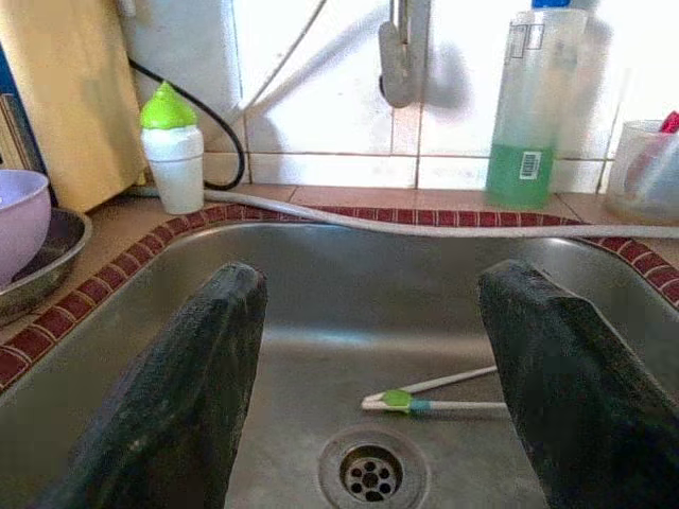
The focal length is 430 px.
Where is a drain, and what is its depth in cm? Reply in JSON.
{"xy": [371, 463], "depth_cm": 36.0}
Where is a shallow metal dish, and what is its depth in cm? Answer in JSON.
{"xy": [69, 232], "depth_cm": 32.3}
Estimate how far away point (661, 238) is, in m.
0.35
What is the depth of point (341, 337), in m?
0.46
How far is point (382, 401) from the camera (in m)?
0.40
